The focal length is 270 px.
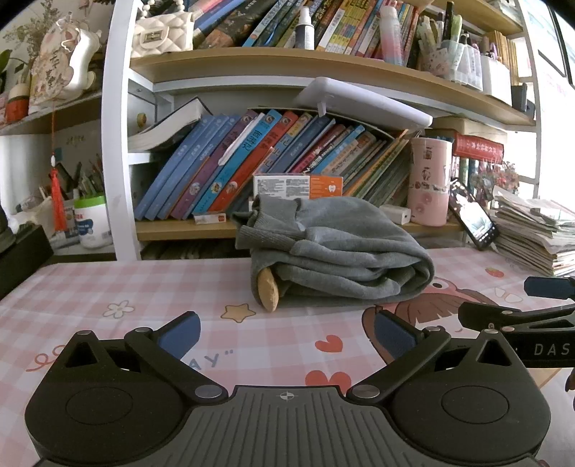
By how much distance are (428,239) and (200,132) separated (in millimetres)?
476

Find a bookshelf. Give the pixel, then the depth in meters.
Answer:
[272, 161], 0.452 meters

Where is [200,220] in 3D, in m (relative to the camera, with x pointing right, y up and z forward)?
(-0.147, 0.047, 0.431)

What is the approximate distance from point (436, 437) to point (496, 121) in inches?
30.90

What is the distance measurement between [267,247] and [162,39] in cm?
36.9

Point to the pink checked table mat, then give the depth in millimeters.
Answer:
[143, 287], 305 millimeters

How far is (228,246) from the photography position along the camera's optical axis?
0.460 m

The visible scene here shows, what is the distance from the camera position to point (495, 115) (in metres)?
0.446

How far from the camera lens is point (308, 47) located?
35.8 centimetres

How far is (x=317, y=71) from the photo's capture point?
0.399 meters

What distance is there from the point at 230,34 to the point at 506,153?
0.728m

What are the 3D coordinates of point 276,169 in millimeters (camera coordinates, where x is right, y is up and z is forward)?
(-21, 137, 457)

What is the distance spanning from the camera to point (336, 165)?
46.7cm

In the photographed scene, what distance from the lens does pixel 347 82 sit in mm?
446

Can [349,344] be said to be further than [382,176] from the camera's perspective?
No

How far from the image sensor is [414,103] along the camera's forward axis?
491 millimetres

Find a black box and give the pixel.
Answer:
(21, 255)

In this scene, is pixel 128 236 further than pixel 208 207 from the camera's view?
No

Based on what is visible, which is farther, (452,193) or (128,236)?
(452,193)

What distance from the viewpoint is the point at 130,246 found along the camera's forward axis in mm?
376

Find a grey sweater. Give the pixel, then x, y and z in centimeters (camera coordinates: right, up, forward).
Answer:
(334, 251), at (4.3, -0.3, 25.1)
